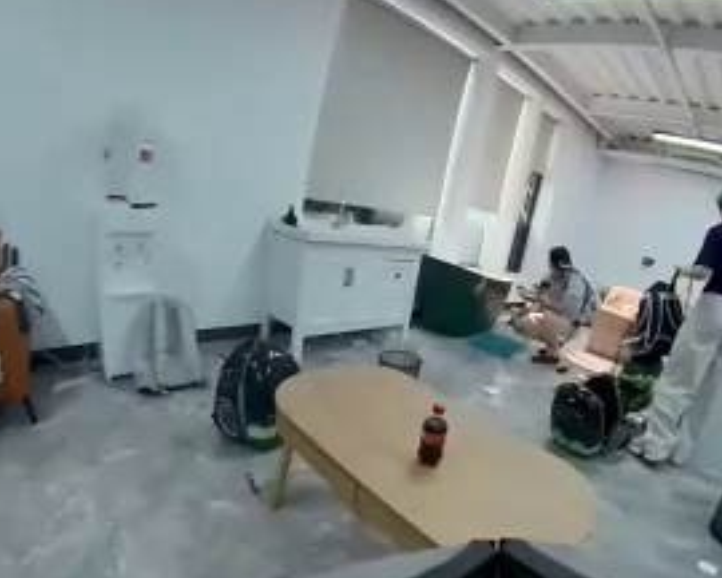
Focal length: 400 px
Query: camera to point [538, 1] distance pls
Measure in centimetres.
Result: 285.3 centimetres
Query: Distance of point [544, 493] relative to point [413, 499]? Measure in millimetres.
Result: 333 millimetres
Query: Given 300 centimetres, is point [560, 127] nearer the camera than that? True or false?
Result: false
